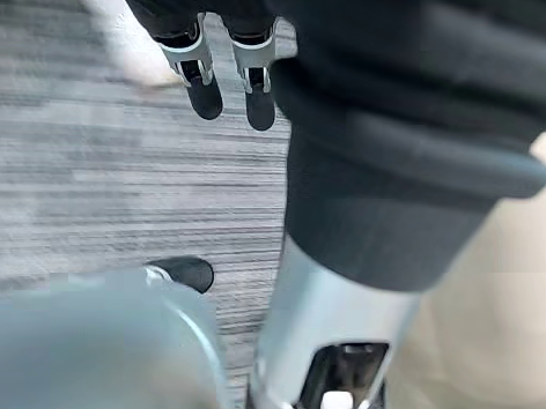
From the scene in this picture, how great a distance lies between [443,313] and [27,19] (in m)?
0.760

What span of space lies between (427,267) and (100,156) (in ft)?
2.003

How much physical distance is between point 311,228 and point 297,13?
0.034 metres

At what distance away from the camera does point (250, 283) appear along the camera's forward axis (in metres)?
0.604

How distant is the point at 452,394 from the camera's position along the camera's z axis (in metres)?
0.409

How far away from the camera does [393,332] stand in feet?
0.218

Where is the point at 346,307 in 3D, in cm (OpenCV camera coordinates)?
(1.3, 1.8, 6.3)

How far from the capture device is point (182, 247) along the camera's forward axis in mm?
586

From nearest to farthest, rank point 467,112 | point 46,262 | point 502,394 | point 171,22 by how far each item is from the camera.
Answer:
point 467,112
point 171,22
point 502,394
point 46,262

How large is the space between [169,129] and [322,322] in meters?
0.615

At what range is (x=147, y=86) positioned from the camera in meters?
0.637

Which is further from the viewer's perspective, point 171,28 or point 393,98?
point 171,28

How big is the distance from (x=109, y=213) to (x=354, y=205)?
57.6 cm

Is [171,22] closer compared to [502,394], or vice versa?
[171,22]

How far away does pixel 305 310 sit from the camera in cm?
6.6

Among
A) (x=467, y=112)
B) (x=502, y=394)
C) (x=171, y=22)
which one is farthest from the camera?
(x=502, y=394)

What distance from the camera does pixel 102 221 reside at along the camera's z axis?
56.2cm

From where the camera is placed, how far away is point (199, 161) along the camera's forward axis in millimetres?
634

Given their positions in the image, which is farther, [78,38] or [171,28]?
[78,38]

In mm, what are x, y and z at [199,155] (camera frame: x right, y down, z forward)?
(-129, -87, 637)

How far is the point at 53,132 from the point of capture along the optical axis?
0.573 metres

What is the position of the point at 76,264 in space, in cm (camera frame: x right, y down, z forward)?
(-28.7, 8.7, 53.9)

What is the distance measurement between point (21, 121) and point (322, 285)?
2.137 feet
